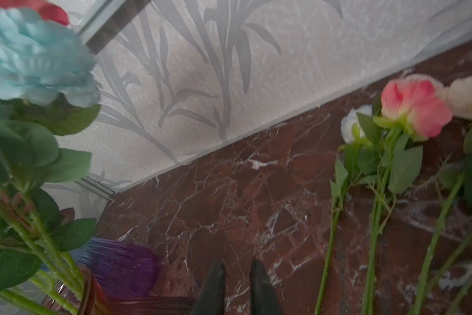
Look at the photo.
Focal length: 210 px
As seen by the hand camera, should the hand move up or down to line up on the red vase?
Down, in the image.
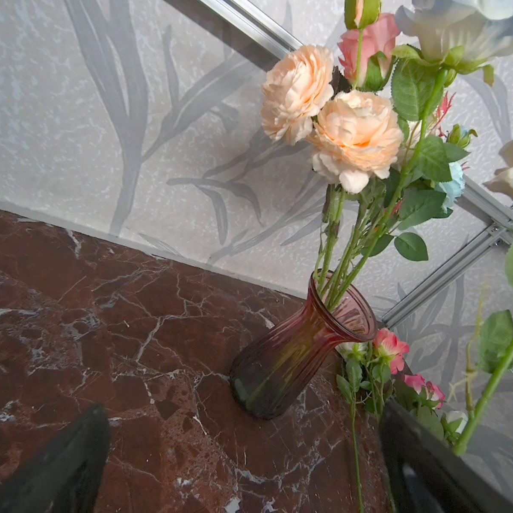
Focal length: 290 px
As seen by the hand camera, should the hand move up or down to line up on the white-blue rose @ 482,25?
Up, in the image.
